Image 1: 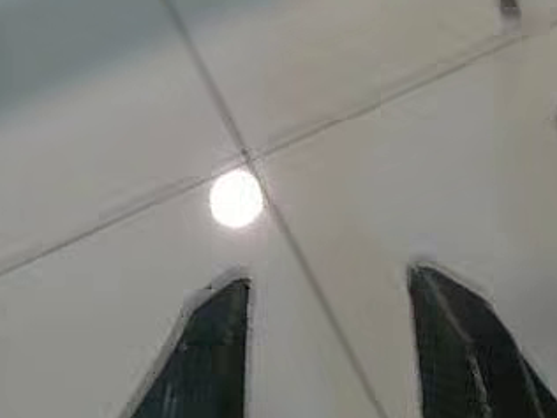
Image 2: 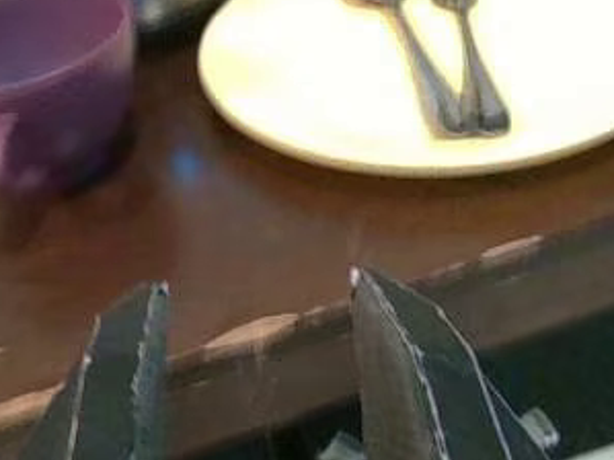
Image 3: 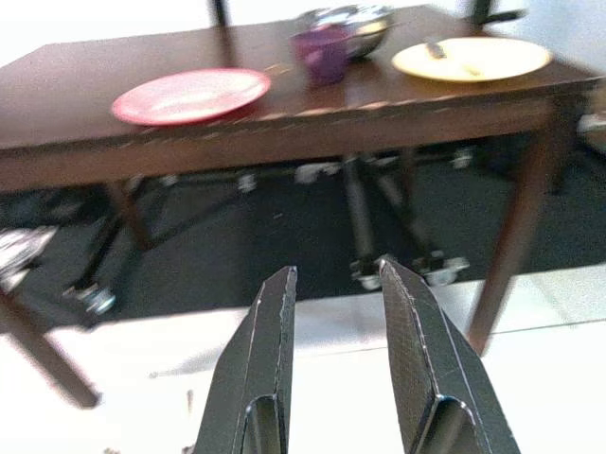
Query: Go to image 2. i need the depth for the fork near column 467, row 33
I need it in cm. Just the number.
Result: 40.5
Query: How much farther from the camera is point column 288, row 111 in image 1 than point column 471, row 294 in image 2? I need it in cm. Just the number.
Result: 53.3
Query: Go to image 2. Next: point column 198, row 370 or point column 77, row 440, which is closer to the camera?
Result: point column 77, row 440
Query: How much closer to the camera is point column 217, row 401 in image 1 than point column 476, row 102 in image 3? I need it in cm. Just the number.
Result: 41.9
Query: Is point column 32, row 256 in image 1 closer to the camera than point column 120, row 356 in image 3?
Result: Yes.
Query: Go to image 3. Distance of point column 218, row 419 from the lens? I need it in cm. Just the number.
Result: 6.4
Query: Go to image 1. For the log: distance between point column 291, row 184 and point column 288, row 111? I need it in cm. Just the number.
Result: 9.4
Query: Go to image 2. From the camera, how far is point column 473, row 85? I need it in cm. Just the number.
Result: 37.1
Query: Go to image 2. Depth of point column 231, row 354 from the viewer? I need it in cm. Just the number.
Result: 28.6
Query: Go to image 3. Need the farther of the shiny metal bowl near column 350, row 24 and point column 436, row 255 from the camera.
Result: point column 436, row 255
